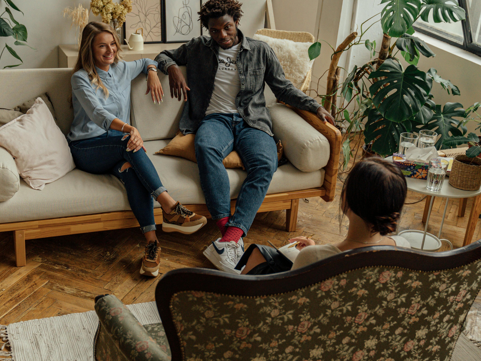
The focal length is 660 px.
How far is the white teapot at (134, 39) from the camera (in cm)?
501.2
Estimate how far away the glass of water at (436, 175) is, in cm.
310.2
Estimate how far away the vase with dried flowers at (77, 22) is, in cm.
484.0
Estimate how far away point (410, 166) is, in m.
3.16
